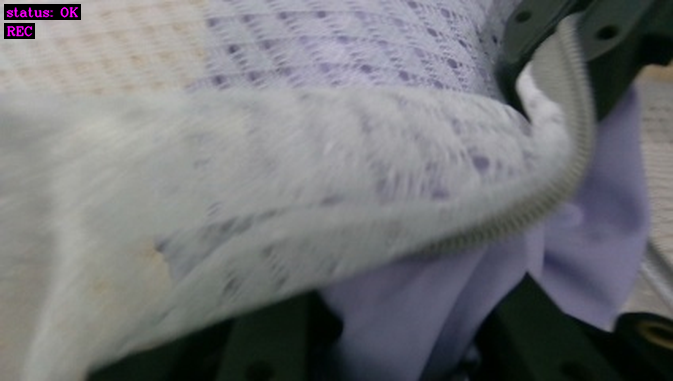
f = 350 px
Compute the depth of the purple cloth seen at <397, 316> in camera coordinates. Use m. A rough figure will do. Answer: Roughly 0.06 m.
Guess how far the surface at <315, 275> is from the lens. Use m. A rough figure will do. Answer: Roughly 0.07 m.
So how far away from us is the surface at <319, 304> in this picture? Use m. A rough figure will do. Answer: Roughly 0.07 m.
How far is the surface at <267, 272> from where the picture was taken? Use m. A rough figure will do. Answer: Roughly 0.07 m.
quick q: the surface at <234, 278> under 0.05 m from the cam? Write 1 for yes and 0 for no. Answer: 0
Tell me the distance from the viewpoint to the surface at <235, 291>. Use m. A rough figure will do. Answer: Roughly 0.07 m.
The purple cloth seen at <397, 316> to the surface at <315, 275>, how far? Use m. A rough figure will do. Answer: Roughly 0.02 m.
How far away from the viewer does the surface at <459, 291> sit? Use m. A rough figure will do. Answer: Roughly 0.06 m.
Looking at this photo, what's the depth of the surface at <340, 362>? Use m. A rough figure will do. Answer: Roughly 0.07 m.
